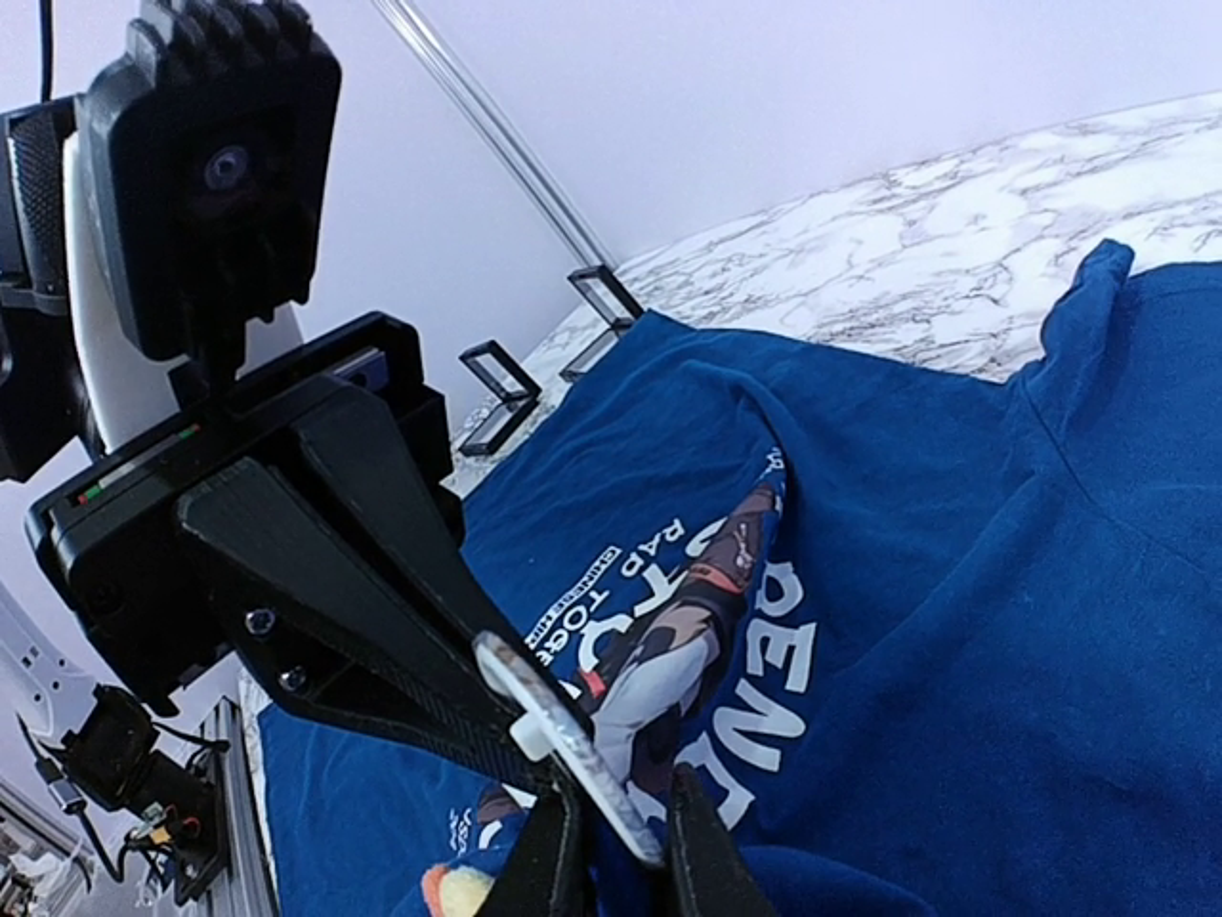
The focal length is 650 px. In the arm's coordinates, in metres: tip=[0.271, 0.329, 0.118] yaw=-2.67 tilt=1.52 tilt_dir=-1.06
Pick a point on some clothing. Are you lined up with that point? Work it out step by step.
Clothing: pixel (957, 711)
Going straight down, the gripper lands at: (622, 791)
Error right in the picture ≈ 0.049 m
Error up in the picture ≈ 0.045 m
Picture right, in the arm's axes = (cos(yaw), sin(yaw)) = (cos(-2.67), sin(-2.67)) = (-0.891, -0.454)
Picture up, in the arm's axes = (-sin(yaw), cos(yaw)) = (0.454, -0.891)
Move = error right · picture right + error up · picture up = 0.049 · (-0.891, -0.454) + 0.045 · (0.454, -0.891) = (-0.023, -0.062) m
Target = tip + move = (0.271, 0.329) + (-0.023, -0.062) = (0.248, 0.267) m
Length of the move = √((-0.023)² + (-0.062)²) = 0.066 m
Lined up (within 0.02 m)? 0.066 ≥ 0.02, so no
